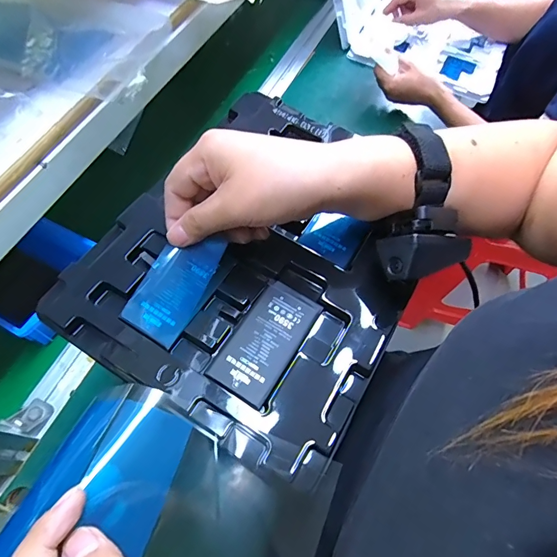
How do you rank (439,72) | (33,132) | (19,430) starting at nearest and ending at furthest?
(33,132), (19,430), (439,72)

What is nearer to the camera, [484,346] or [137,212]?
[484,346]

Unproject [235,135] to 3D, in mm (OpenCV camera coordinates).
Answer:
(-27, -90, 244)

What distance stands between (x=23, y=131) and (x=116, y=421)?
10.84 inches

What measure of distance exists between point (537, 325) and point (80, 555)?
227 mm

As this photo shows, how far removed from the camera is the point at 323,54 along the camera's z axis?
79.0 centimetres

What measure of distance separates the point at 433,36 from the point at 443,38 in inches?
0.92

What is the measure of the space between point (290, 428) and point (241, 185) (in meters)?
0.150

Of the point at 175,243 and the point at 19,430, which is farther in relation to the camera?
the point at 19,430

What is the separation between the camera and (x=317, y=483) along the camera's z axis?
0.226m

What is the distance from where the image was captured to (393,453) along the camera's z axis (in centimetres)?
20.6

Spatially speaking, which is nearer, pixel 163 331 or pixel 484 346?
pixel 484 346

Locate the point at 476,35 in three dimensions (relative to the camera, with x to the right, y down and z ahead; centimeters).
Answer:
(41.6, -51.0, 81.9)

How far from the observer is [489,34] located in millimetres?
820

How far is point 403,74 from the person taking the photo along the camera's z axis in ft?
2.153

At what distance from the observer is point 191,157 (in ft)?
0.802

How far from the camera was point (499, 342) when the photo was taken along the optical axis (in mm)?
191

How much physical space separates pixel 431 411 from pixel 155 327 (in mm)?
179

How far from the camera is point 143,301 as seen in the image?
276 mm

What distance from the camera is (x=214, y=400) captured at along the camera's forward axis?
9.64 inches

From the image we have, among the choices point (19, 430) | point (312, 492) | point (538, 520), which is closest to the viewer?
point (538, 520)

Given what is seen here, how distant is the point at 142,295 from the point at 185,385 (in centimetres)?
7.5

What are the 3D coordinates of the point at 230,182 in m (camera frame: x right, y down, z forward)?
(-0.029, -0.059, 0.238)
